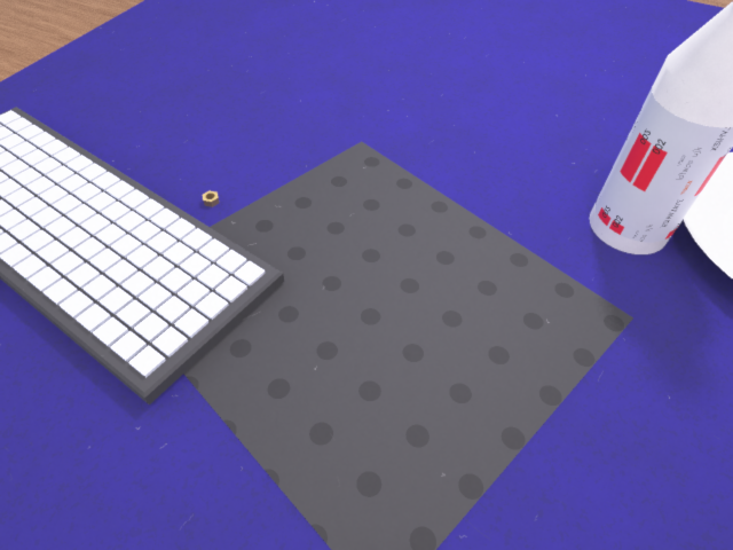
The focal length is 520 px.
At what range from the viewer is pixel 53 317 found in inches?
14.41

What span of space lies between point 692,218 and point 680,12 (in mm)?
481

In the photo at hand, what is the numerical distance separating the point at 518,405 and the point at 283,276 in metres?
0.193

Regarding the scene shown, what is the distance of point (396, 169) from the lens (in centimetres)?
50.3

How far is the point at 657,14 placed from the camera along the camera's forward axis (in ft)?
2.433

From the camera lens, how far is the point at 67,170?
0.461 m

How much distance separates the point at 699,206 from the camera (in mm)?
460

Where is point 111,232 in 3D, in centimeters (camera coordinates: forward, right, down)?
(41.5, -20.2, -3.4)

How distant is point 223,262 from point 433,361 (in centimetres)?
17.3

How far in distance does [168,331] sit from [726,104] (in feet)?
1.290

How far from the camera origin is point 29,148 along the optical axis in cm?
47.9

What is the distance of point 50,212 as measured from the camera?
0.427m

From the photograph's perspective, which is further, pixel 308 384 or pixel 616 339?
pixel 616 339

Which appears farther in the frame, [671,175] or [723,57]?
[671,175]

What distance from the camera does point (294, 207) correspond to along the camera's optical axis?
18.26 inches

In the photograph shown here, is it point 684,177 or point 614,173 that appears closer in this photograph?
point 684,177

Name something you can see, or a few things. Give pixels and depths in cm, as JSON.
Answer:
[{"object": "keyboard", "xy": [117, 260], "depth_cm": 39.7}]

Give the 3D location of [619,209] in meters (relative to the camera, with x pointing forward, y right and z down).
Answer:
(0.422, 0.204, -0.053)
